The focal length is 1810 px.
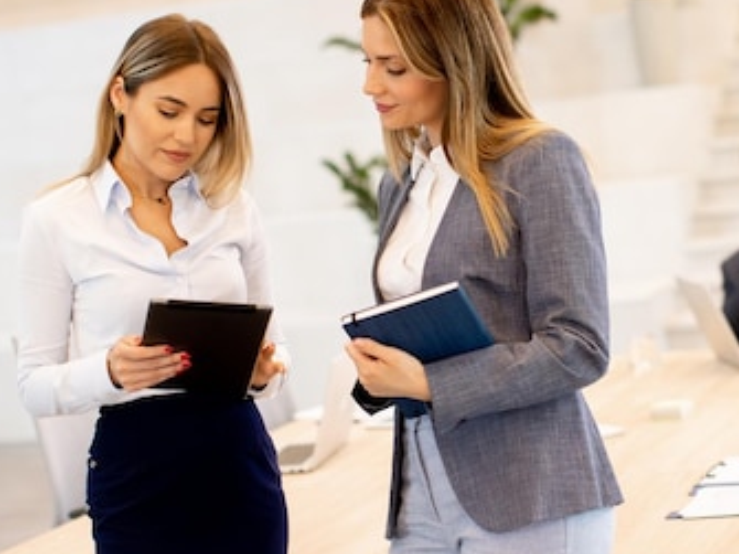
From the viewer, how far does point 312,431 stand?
478cm

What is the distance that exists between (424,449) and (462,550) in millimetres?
154

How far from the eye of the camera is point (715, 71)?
1118 centimetres

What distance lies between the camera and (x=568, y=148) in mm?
2521

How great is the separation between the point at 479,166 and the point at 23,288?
2.67 feet

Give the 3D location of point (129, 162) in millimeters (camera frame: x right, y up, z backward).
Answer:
(-397, 190, -3025)

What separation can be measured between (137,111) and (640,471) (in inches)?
56.2

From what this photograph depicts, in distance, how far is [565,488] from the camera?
2513mm

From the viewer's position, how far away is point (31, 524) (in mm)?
7823

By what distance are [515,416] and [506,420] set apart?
14 mm

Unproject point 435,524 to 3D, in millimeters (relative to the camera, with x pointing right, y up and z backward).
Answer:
(95, -352, -2596)

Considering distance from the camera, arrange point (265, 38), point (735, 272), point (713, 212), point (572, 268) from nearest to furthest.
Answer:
1. point (572, 268)
2. point (735, 272)
3. point (713, 212)
4. point (265, 38)

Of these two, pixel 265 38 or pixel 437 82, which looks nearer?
pixel 437 82

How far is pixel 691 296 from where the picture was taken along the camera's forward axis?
5137mm

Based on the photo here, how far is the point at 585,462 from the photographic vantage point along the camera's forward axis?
2536 millimetres

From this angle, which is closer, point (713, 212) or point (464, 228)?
point (464, 228)

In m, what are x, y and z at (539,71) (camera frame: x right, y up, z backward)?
(1.02, 1.24, -10.87)

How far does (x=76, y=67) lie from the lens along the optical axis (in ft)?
40.1

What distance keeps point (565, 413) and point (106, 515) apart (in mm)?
769

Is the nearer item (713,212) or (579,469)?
(579,469)

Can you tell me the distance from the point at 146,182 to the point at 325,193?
25.2 ft

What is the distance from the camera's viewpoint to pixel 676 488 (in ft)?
11.7

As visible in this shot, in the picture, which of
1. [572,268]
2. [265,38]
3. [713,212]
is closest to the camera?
[572,268]
